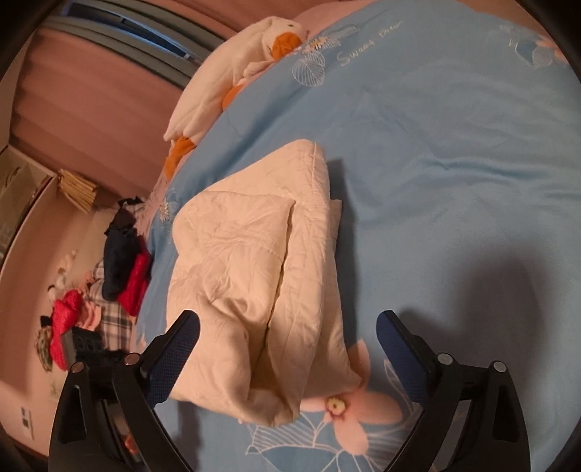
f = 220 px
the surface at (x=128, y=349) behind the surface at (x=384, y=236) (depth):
58 centimeters
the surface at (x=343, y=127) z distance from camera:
24 centimeters
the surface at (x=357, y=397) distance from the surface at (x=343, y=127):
27 centimeters
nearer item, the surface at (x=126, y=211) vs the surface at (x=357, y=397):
the surface at (x=357, y=397)
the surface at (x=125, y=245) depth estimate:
65 centimeters
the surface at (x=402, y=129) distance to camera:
17 centimeters
